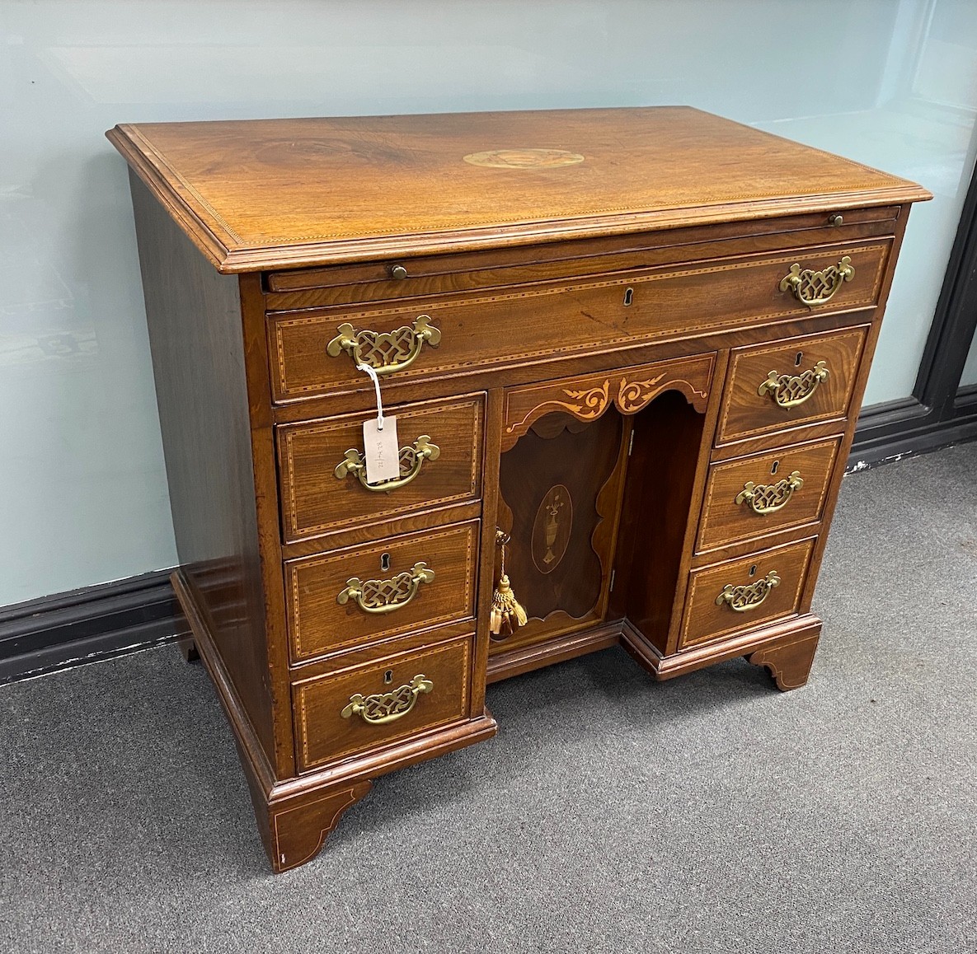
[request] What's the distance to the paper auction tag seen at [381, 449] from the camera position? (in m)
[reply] about 1.63 meters
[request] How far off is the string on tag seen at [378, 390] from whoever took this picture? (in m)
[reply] about 1.59 meters
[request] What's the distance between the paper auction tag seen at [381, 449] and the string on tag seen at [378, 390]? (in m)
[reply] about 0.07 meters
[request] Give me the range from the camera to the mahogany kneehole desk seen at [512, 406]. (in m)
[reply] about 1.71 meters
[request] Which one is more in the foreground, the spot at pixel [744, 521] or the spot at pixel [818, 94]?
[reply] the spot at pixel [744, 521]
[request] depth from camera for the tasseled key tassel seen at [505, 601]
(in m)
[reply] about 1.97 meters
